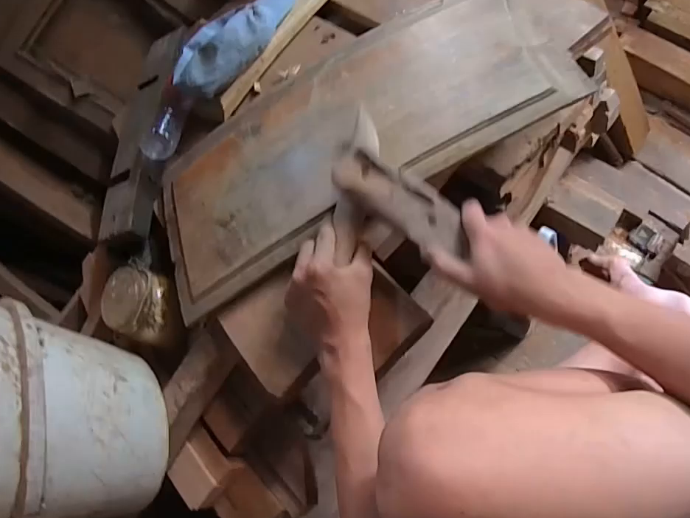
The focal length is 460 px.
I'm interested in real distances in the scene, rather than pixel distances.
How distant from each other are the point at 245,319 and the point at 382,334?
0.590ft

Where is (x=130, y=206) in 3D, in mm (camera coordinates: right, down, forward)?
(-337, -86, 649)

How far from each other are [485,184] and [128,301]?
0.545 metres

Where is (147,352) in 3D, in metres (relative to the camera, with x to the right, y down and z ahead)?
(-0.364, 0.157, 0.758)

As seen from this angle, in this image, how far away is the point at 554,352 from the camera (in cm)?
98.2

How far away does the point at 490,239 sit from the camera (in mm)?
386

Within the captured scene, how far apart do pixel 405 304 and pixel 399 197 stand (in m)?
0.112

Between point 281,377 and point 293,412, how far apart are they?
0.184 meters

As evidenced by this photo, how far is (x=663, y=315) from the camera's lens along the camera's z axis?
263mm

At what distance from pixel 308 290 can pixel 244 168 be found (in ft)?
0.789

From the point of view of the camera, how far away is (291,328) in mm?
511

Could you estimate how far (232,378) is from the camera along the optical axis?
66.9cm

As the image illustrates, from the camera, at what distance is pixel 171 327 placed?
0.669 meters

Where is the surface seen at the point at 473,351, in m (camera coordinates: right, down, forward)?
(0.318, 0.231, 1.081)

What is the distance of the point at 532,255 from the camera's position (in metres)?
0.368

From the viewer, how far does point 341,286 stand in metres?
0.439

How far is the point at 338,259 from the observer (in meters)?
0.460
